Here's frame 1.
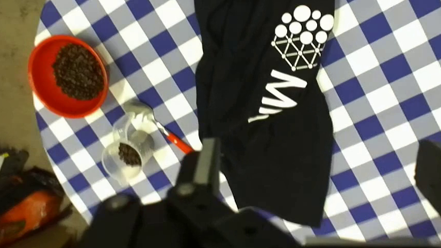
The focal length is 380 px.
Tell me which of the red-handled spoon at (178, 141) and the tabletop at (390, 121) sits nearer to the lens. The red-handled spoon at (178, 141) and the tabletop at (390, 121) differ in depth, and the closer of them is the tabletop.
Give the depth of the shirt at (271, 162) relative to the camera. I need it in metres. The range from the camera to the shirt at (271, 162) is 0.747 m.
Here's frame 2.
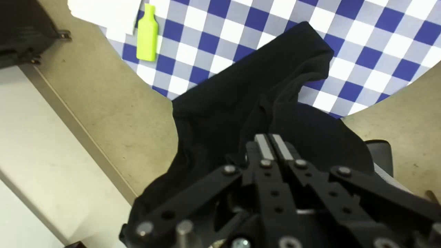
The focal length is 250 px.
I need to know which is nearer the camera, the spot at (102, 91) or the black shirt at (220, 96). Comparing the spot at (102, 91) with the black shirt at (220, 96), the nearer to the camera is the black shirt at (220, 96).
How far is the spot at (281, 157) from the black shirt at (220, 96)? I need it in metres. The spot at (281, 157) and the black shirt at (220, 96) are 0.502 m apart.
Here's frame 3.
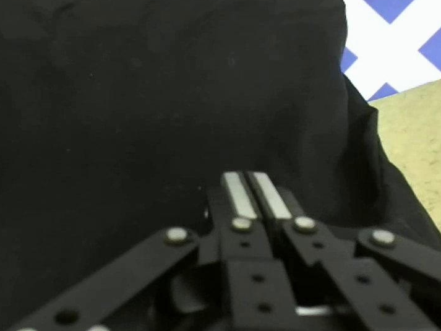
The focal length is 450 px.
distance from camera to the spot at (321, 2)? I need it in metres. The camera depth at the spot at (321, 2) is 0.408 m.
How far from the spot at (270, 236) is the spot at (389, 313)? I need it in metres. The estimated distance from the spot at (270, 236) to the spot at (389, 313) is 0.052 m.
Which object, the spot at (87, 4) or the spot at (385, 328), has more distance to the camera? Of the spot at (87, 4) and the spot at (385, 328), the more remote from the camera is the spot at (87, 4).
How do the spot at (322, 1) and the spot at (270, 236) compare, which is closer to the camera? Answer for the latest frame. Between the spot at (322, 1) and the spot at (270, 236), the lens is nearest to the spot at (270, 236).
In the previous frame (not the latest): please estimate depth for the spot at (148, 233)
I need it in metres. Relative to the camera, the spot at (148, 233) sits at a depth of 0.083 m.
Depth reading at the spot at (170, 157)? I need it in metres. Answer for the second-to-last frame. The depth of the spot at (170, 157) is 1.753 m.
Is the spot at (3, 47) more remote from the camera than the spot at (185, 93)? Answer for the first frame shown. yes
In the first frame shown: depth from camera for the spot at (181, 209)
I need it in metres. The camera is separated from the spot at (181, 209) by 0.109 m.
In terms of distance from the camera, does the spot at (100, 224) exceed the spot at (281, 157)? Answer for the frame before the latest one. yes
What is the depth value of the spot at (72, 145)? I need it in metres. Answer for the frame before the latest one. The spot at (72, 145) sits 1.598 m from the camera.
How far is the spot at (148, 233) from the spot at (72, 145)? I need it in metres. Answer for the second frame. The straight-line distance between the spot at (148, 233) and the spot at (72, 145) is 1.774 m.
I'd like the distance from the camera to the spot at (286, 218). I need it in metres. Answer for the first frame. The camera is separated from the spot at (286, 218) by 0.787 m.
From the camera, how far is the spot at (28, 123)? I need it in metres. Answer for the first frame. The distance from the camera to the spot at (28, 123) is 1.833 m.
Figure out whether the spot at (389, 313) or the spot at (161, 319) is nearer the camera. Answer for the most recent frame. From the camera's viewpoint, the closer of the spot at (161, 319) and the spot at (389, 313) is the spot at (389, 313).
